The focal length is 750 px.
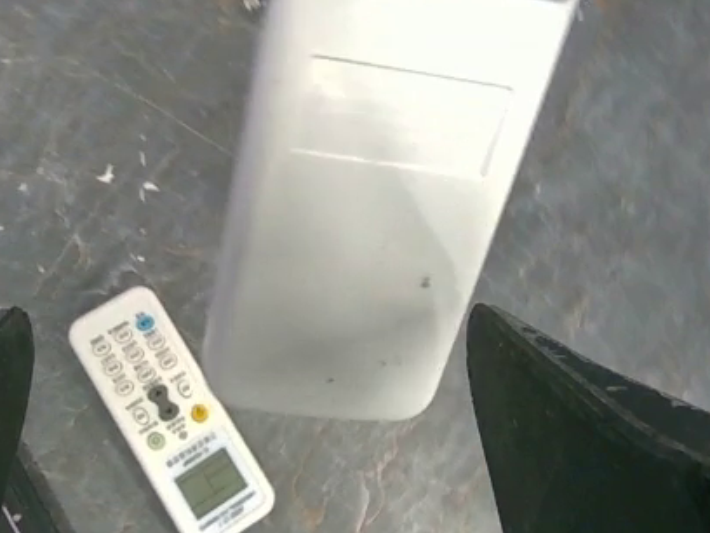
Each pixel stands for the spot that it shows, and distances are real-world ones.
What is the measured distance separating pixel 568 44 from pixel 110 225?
1.051 feet

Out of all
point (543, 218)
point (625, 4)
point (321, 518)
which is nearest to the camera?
point (321, 518)

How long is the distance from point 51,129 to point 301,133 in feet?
1.051

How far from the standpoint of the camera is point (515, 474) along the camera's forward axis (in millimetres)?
127

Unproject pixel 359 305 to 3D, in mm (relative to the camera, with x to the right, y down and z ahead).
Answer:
(0, 8, 150)

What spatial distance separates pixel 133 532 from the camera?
1.218 feet

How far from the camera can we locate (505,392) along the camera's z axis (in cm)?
13.1

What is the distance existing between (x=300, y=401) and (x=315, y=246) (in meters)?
0.033

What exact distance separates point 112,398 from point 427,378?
0.247 m

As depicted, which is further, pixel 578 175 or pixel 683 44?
pixel 683 44

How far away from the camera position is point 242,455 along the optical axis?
373 millimetres

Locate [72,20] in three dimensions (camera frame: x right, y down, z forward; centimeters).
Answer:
(-16.8, -14.7, 42.5)

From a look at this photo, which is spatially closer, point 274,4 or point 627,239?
point 274,4

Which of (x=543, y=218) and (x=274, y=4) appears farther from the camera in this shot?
(x=543, y=218)

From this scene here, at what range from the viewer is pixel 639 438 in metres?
0.090

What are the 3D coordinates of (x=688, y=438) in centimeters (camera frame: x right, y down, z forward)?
(3.7, 1.9, 9.0)

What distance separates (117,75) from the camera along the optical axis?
424 millimetres

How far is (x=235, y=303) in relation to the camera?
144mm

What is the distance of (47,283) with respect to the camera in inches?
15.24

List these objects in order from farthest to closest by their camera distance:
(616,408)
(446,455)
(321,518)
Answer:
(446,455) > (321,518) > (616,408)

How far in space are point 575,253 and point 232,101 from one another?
0.742 ft

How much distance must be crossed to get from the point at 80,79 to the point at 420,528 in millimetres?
313

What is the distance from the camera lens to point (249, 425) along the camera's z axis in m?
0.400
